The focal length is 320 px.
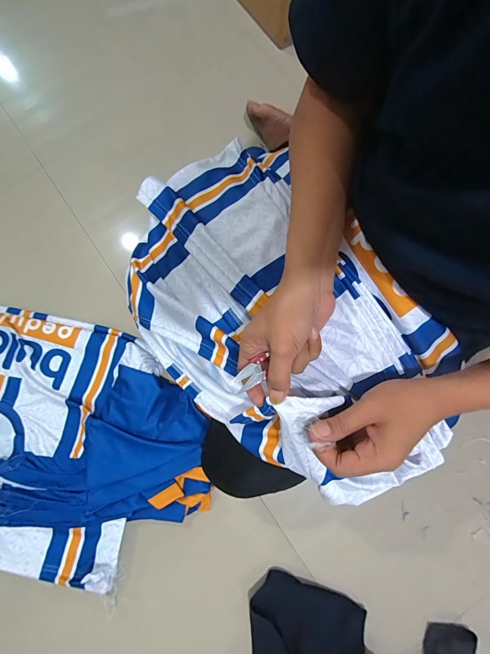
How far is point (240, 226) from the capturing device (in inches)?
17.38

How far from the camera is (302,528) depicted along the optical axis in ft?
1.847

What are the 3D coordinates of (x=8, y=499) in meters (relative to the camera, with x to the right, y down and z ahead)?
(-0.403, 0.294, 0.540)

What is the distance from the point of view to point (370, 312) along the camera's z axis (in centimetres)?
38.7

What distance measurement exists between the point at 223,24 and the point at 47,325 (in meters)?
0.884

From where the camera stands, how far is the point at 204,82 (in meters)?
0.820

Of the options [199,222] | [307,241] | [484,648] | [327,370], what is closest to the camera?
[307,241]

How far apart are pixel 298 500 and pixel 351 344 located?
34.5cm

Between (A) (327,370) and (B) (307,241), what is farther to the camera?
(A) (327,370)

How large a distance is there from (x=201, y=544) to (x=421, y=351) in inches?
19.19

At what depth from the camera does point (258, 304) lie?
0.426 metres

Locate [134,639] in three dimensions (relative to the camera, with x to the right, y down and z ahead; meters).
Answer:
(-0.185, 0.522, 0.529)

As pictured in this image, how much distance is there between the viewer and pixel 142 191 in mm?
483

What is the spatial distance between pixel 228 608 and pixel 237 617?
2.1cm

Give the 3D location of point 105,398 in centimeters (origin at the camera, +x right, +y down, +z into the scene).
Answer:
(-25.4, 13.0, 57.9)

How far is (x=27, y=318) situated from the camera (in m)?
0.630

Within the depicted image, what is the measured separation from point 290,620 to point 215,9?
1.369m

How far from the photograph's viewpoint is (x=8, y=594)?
21.78 inches

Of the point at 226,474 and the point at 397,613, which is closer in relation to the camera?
the point at 226,474

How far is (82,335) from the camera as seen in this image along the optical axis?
620 mm

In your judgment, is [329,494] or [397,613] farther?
[397,613]

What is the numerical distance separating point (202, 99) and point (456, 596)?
119.0cm

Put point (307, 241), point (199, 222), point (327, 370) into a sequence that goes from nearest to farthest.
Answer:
1. point (307, 241)
2. point (327, 370)
3. point (199, 222)
